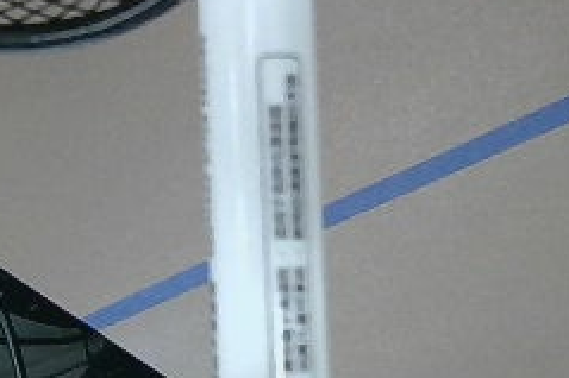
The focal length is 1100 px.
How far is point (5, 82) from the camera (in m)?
0.332
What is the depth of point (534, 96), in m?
0.325
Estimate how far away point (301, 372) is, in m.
0.133
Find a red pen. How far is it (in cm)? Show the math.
Pixel: (272, 310)
Edges: (214, 324), (323, 319)
Apparent size = sqrt((323 - 214)^2 + (324 - 319)^2) = 109 px
Real size: about 1.3 cm
Depth = focal length * real size / apparent size = 1100 * 1.3 / 109 = 13.1 cm
